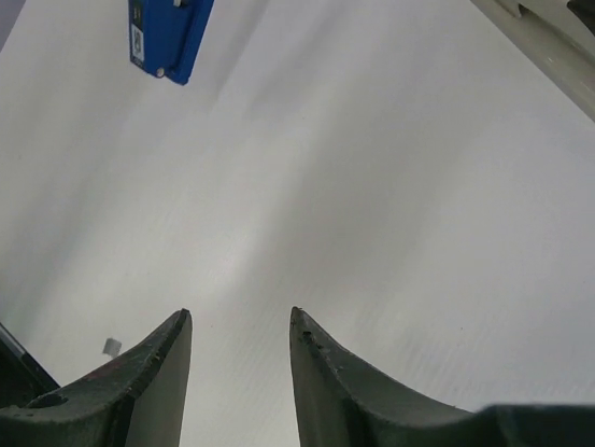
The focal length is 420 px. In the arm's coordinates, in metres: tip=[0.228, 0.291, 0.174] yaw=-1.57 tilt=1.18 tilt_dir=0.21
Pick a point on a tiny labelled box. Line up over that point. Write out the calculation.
Tiny labelled box: at (166, 27)
Going straight down, the gripper lands at: (345, 346)
Error right in the image ≈ -0.079 m
Error up in the image ≈ 0.197 m
Image right, in the arm's axes = (cos(yaw), sin(yaw)) = (cos(-1.57), sin(-1.57)) = (0.001, -1.000)
Image up, in the arm's axes = (-sin(yaw), cos(yaw)) = (1.000, 0.001)
Move = error right × image right + error up × image up = -0.079 × (0.001, -1.000) + 0.197 × (1.000, 0.001) = (0.197, 0.079) m
New position = tip + move = (0.228, 0.291) + (0.197, 0.079) = (0.425, 0.370) m
Distance to move = √(0.197² + 0.079²) = 0.212 m
Already lined up (within 0.02 m)? 0.212 ≥ 0.02, so no
